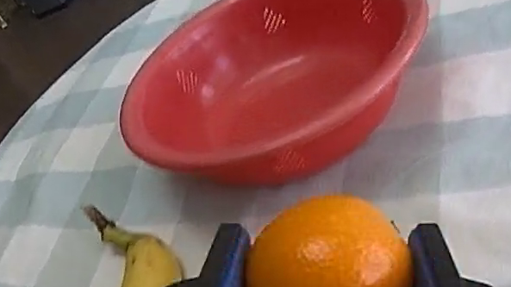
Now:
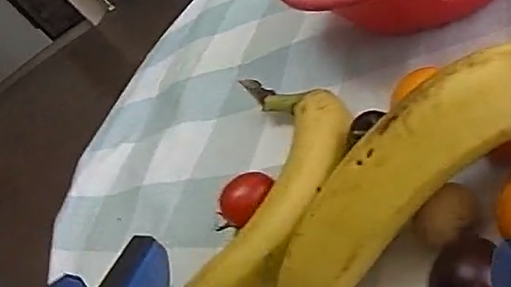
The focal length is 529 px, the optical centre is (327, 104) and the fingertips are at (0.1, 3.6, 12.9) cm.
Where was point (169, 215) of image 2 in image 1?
out of view
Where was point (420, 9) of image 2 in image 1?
[255, 176]
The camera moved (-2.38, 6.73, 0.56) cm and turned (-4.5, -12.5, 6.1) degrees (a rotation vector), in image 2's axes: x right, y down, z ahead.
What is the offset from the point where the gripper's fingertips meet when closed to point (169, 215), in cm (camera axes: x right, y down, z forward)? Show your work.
Match in image 1: out of view, so can't triangulate
Estimated depth: about 33.4 cm
Right of the camera: about -10.5 cm
Down from the camera: about 7.3 cm
Offset = (right, down, depth) - fingertips = (-10.5, 7.3, 33.4) - (0.1, 3.6, 12.9) = (-10.6, 3.7, 20.5) cm
Between the fingers? no
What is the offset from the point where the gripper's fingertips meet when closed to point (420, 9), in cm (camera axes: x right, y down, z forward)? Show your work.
Match in image 1: (255, 176)
Lens distortion: small
With the camera's turn undone = (255, 176) rotated by (4.5, 12.5, -6.1) degrees = (377, 135)
Shift in y = 135 - 9 = 126 px
Pixels from centre = 135 - 104 = 31 px
Depth = (focal length * move down - pixels from centre * move ahead) / shift = (529 * 6.73 - 31 * 0.56) / 126 = (3560.17 - 17.36) / 126 = 3542.81 / 126 = 28.1 cm
Right of the camera: about 5.1 cm
Down from the camera: about -5.2 cm
Offset = (right, down, depth) - fingertips = (5.1, -5.2, 28.1) - (0.1, 3.6, 12.9) = (5.0, -8.8, 15.2) cm
Between the fingers? no
